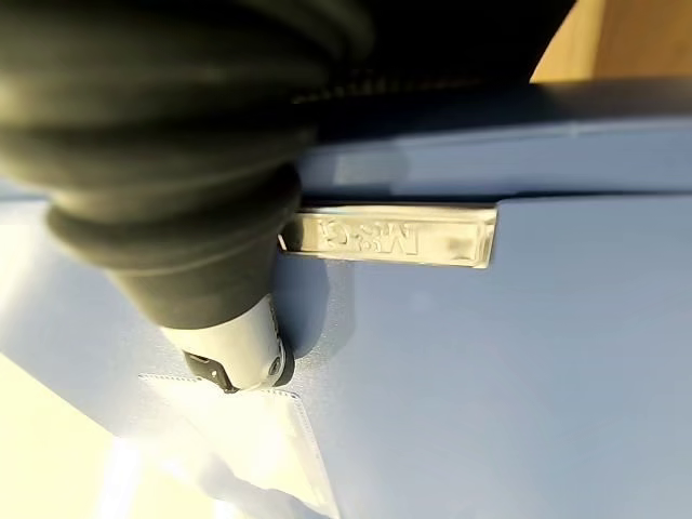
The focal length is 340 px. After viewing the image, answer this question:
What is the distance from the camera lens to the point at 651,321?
75 millimetres

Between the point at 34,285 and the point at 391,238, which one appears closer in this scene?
the point at 391,238

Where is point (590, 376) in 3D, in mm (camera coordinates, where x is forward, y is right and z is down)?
(88, 68, 26)

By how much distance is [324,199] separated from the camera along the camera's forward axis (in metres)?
0.08

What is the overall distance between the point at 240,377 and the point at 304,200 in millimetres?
59

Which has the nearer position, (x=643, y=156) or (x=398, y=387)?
(x=643, y=156)

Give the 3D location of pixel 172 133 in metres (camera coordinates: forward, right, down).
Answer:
(0.052, -0.024, -0.022)

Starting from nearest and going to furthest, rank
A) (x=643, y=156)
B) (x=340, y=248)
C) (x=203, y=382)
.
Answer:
(x=643, y=156)
(x=340, y=248)
(x=203, y=382)

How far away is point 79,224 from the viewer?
0.198ft

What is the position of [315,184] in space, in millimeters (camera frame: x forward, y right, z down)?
(80, -3, -22)

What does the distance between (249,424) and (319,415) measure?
3.9 cm

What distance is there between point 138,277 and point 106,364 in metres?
0.13

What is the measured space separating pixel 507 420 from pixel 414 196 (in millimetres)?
79

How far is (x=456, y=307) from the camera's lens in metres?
0.09

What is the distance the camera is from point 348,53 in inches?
2.77

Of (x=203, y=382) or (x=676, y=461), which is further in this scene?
(x=203, y=382)

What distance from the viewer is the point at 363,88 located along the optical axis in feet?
0.29

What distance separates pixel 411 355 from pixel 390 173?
0.06 m

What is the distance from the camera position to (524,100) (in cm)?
7.1

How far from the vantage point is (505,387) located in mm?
98

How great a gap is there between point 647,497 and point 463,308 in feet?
0.35

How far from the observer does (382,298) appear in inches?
3.70

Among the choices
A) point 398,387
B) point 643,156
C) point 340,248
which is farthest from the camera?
point 398,387
